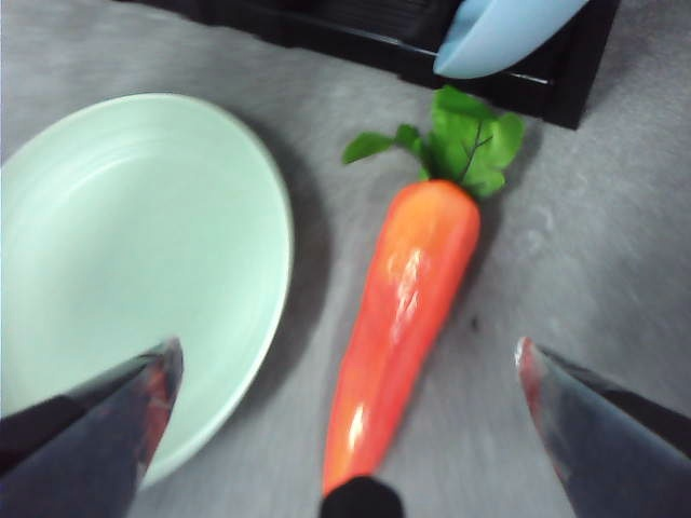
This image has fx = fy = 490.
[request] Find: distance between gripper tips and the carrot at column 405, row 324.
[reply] 6.9 centimetres
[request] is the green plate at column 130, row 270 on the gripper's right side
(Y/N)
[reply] N
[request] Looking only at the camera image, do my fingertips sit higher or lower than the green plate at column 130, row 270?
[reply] lower
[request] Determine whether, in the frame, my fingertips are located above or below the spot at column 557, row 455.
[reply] above
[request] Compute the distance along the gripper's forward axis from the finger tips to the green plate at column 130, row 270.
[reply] 13.0 centimetres
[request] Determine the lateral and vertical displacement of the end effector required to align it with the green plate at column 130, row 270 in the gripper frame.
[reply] left 12.1 centimetres / down 3.0 centimetres
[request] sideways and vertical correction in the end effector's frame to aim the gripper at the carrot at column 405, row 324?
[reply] right 2.1 centimetres / down 2.5 centimetres
